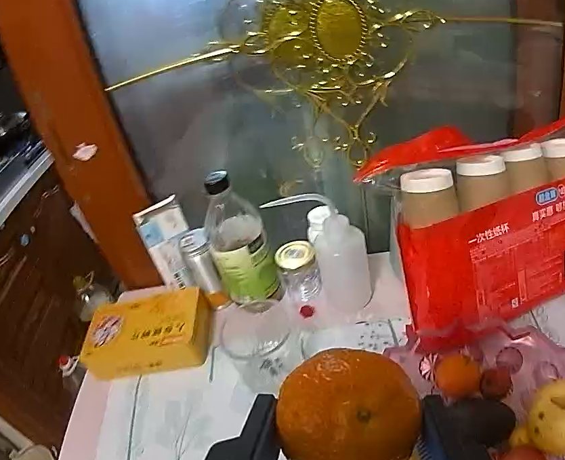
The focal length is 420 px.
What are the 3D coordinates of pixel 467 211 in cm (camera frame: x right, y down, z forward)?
(19.0, -2.4, 40.2)

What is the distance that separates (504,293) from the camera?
1.353ft

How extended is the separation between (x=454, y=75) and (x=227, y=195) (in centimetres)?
32.4

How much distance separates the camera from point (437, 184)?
0.389m

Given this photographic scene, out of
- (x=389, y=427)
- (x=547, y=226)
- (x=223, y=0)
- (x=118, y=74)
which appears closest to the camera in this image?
(x=389, y=427)

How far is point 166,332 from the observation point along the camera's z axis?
1.682 ft

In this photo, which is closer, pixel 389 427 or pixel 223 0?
pixel 389 427

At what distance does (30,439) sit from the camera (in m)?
1.099

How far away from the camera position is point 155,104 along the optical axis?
522 millimetres

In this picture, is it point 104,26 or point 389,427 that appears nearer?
point 389,427

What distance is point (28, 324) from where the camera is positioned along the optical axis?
1250mm

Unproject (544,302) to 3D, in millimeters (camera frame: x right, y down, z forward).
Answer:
(339, 85, 459)

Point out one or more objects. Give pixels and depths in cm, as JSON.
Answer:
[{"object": "yellow box", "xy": [148, 330], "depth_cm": 52.4}, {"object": "yellow apple", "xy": [561, 416], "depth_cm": 26.2}]

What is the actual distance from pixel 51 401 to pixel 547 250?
4.924ft

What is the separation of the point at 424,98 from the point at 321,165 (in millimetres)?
170

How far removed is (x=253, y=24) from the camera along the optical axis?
1.518ft

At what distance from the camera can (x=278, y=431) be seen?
0.324 ft

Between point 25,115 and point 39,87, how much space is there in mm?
1386
